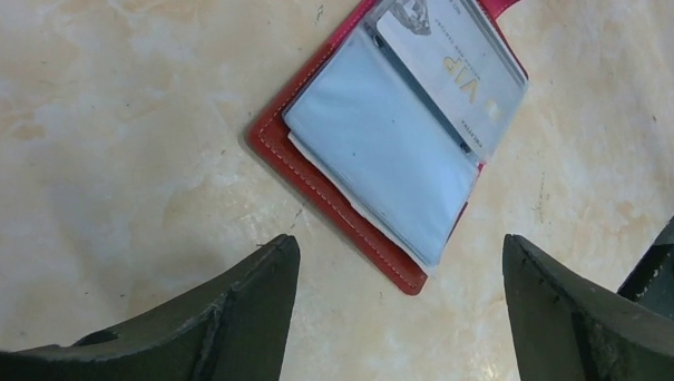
Operator: Depth to the spot at pixel [93, 287], please.
A) 73 mm
B) 223 mm
C) 106 mm
D) 154 mm
Robot: D) 154 mm
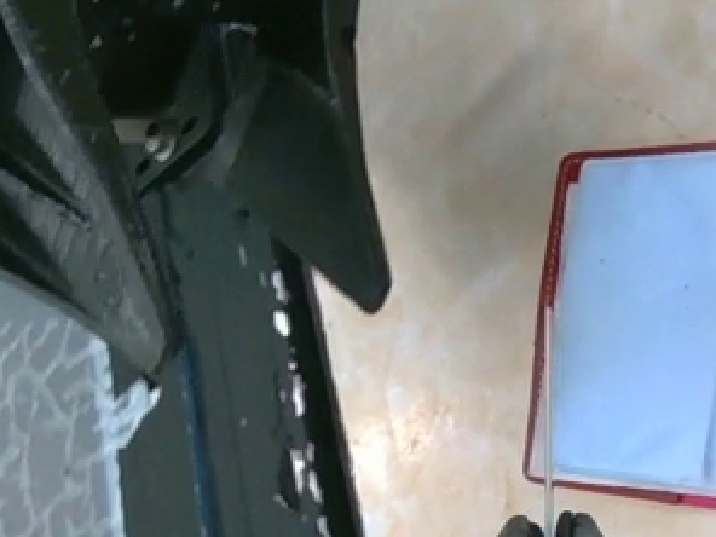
Operator: Depth to the spot at pixel [359, 214], please.
A) 186 mm
B) 324 mm
Robot: B) 324 mm
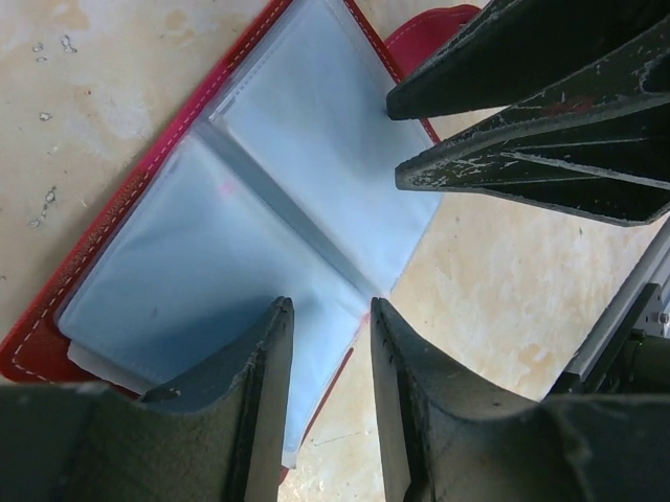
Operator: Depth to the spot at pixel [45, 124], please.
A) 32 mm
B) 59 mm
C) 201 mm
D) 109 mm
Robot: D) 109 mm
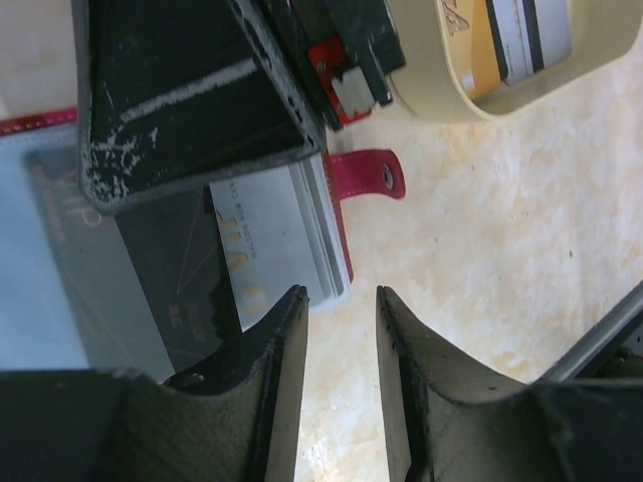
Operator: Depth to the spot at pixel [635, 152], please.
A) 374 mm
B) 242 mm
Robot: A) 374 mm
